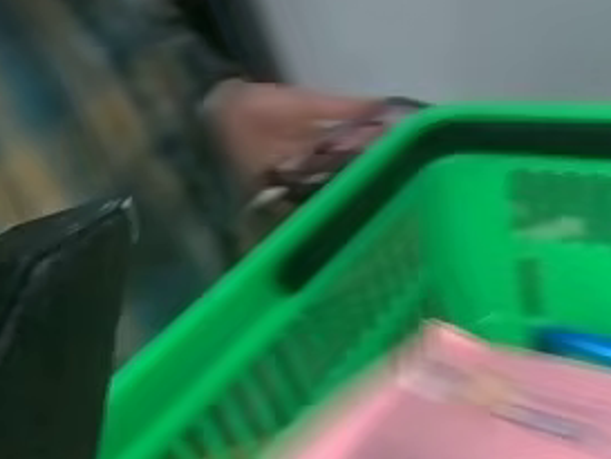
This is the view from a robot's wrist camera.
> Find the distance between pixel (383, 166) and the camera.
404 mm
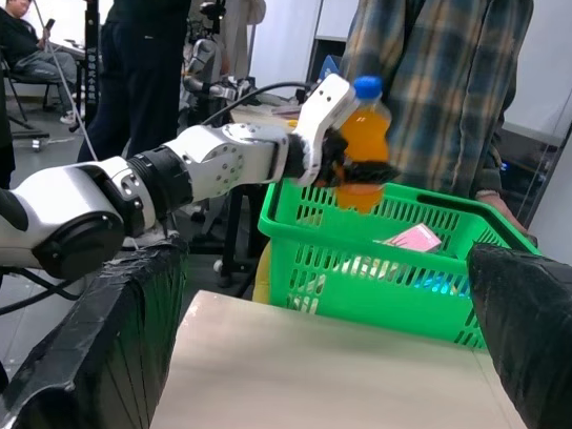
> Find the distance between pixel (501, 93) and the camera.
845 mm
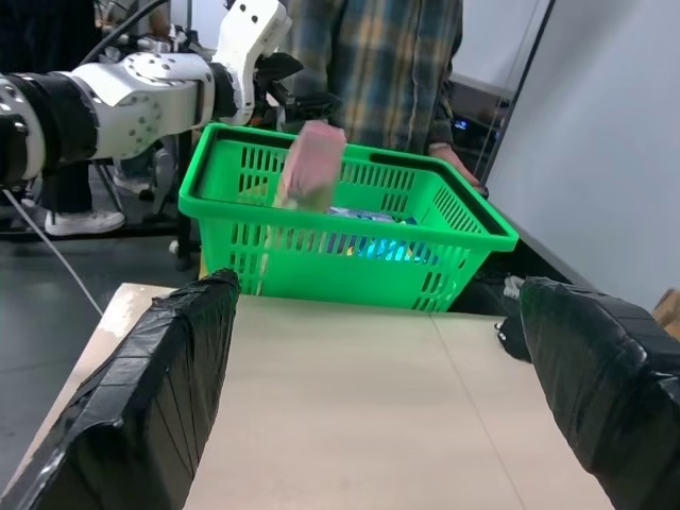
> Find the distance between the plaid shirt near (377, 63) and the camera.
787 mm
